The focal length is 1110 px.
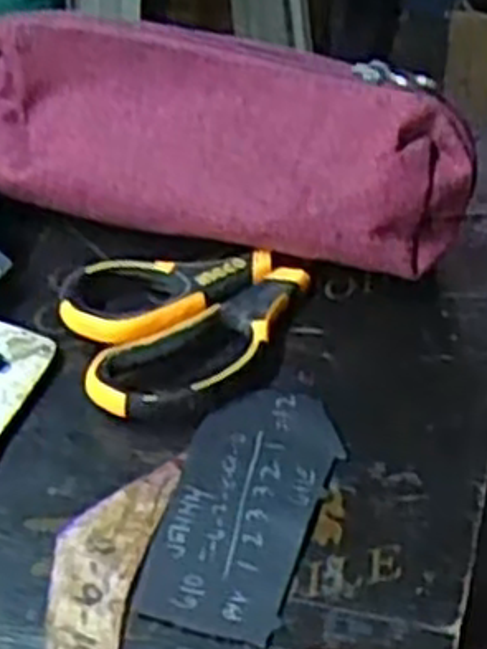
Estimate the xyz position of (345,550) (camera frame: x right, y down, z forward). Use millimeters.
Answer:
(35, 78, 375)

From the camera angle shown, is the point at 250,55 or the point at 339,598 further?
the point at 250,55

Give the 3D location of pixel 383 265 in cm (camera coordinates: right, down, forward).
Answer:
(5.8, -2.4, 46.3)

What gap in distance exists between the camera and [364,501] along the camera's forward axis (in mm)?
391

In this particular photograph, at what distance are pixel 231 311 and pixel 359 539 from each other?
120 mm

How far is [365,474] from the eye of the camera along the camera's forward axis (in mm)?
401

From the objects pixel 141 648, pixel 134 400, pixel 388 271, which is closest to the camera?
pixel 141 648

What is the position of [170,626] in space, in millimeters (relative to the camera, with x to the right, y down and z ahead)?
(-24, 97, 352)

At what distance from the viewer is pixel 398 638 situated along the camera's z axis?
34.6cm

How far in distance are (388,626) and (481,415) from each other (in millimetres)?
106

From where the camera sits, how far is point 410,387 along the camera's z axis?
0.434m

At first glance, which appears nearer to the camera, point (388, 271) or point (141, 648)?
point (141, 648)

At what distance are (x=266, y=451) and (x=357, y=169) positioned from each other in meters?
0.128

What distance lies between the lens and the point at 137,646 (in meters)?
0.349

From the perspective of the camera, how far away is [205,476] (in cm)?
40.0

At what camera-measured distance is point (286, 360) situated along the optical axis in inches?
17.43

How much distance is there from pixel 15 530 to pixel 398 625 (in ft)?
0.448

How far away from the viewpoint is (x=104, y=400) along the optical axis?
41.7 cm

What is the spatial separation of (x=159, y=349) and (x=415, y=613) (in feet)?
0.484

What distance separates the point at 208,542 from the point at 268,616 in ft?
0.119

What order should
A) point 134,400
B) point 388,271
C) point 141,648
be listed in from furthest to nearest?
1. point 388,271
2. point 134,400
3. point 141,648

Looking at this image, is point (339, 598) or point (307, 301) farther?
point (307, 301)

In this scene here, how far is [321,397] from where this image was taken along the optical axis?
42.9cm
